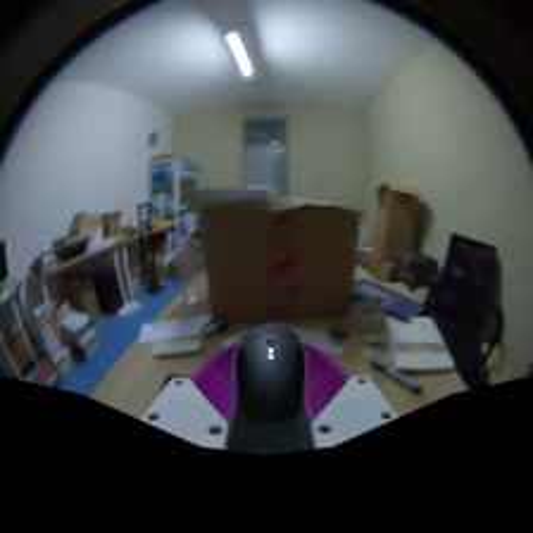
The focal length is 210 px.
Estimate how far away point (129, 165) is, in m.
2.379
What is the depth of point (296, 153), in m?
3.361
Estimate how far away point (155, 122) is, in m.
2.708
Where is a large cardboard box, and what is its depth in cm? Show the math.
Pixel: (289, 260)
Opposite edges: (208, 265), (355, 258)
Span in the image = √((355 − 208)² + (265 − 258)²) = 147 px
Real span ≈ 38.5 cm
Depth = focal length × real span ÷ span in the image = 210 × 38.5 ÷ 147 = 55.0 cm
